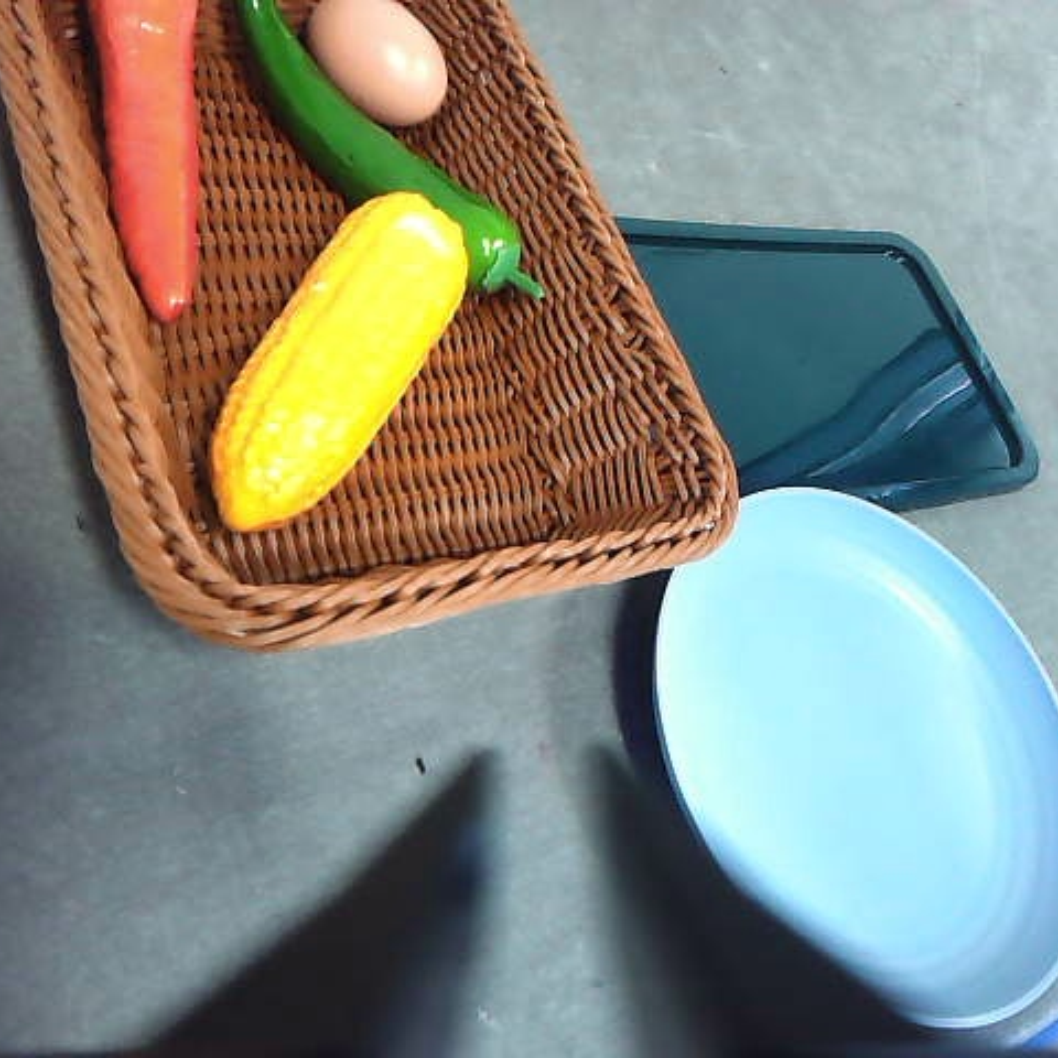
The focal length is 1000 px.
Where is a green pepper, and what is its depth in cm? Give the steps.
Position in the image: (349, 148)
Edge pixels: (345, 196), (397, 139)
Size in the image = √((397 - 345)² + (196 - 139)²) = 77 px
Actual size ≈ 2.9 cm
Depth = focal length × actual size / size in the image = 1000 × 2.9 / 77 = 37.7 cm
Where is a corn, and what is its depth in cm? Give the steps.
Position in the image: (320, 384)
Edge pixels: (273, 327), (392, 406)
Size in the image = √((392 - 273)² + (406 - 327)²) = 143 px
Actual size ≈ 4.3 cm
Depth = focal length × actual size / size in the image = 1000 × 4.3 / 143 = 30.1 cm
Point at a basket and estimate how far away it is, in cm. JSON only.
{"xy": [552, 457], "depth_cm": 37.4}
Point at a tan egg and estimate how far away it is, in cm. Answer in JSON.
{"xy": [369, 45], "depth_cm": 39.0}
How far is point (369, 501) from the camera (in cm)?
33.5
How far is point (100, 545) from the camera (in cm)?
30.2
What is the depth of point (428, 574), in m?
0.268
